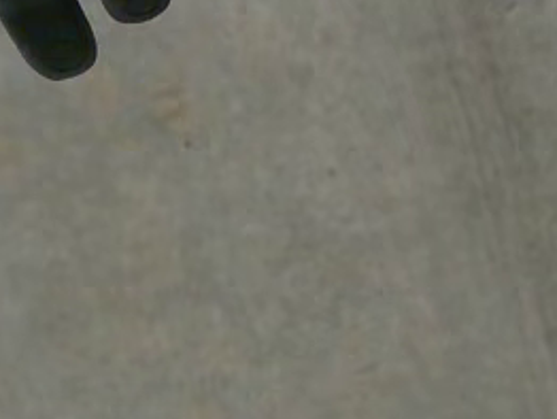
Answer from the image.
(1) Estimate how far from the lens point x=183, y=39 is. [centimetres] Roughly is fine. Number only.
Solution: 71
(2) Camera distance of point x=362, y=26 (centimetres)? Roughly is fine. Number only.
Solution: 71
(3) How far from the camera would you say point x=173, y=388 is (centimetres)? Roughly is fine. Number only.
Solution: 73
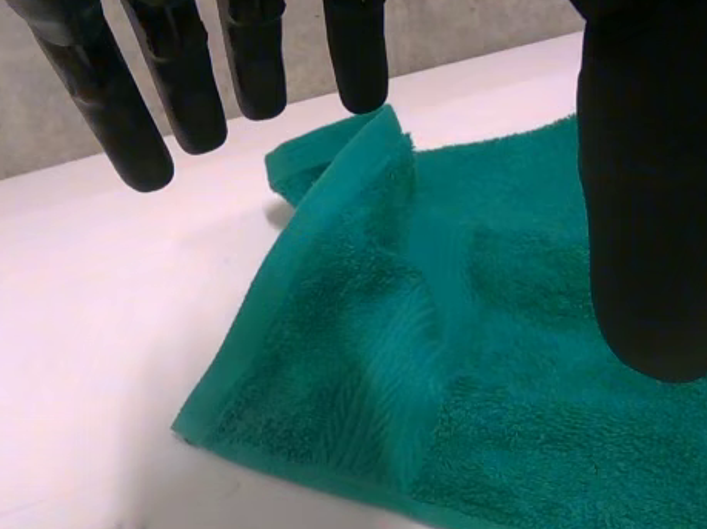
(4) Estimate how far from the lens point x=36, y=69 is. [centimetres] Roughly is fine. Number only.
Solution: 64
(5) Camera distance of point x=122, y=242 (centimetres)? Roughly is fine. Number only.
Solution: 45
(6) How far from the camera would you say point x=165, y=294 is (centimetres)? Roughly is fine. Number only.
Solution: 36
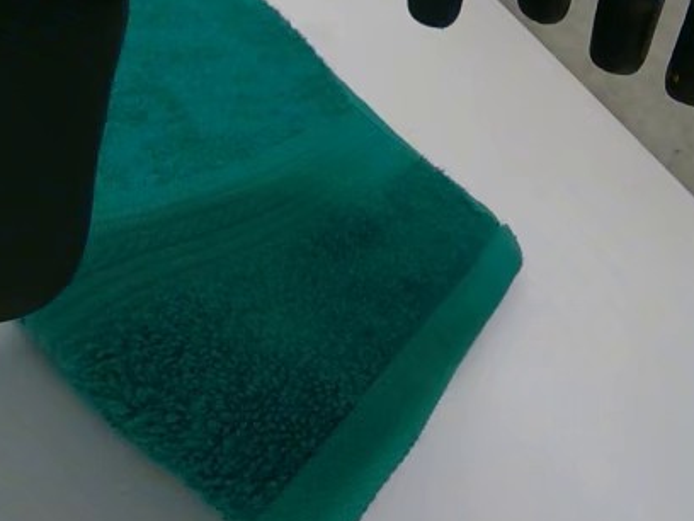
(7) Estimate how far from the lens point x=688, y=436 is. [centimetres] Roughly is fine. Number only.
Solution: 31
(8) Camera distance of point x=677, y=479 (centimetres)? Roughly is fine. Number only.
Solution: 28
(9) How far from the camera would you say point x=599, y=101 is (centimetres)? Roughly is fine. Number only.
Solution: 61
